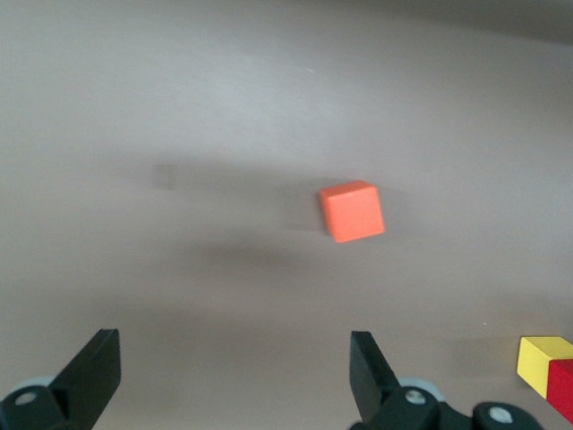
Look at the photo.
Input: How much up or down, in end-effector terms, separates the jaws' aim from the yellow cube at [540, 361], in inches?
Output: down: 6 inches
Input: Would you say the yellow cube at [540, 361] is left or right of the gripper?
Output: right
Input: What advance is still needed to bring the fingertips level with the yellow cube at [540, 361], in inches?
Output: 10 inches
